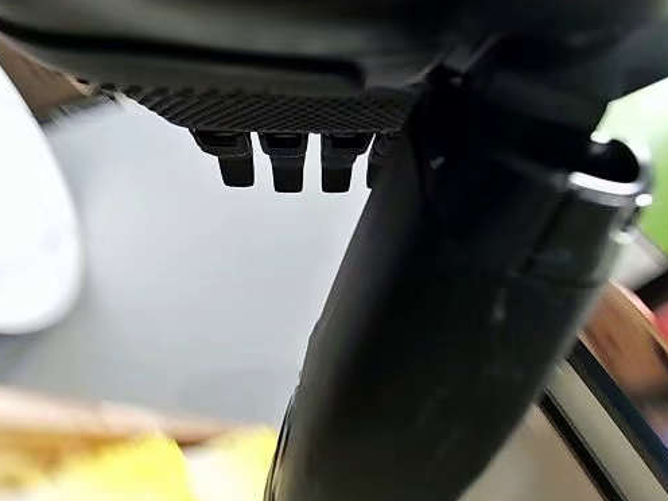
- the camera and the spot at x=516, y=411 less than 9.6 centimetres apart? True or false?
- true
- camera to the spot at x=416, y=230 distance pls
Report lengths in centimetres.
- It's about 6 centimetres away.
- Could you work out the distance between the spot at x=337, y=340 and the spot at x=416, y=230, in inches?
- About 1 inch apart.
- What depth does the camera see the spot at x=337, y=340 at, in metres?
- About 0.07 metres from the camera.
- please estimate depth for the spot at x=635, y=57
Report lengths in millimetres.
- The depth is 49 millimetres.
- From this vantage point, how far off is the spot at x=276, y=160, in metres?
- It's about 0.15 metres away.
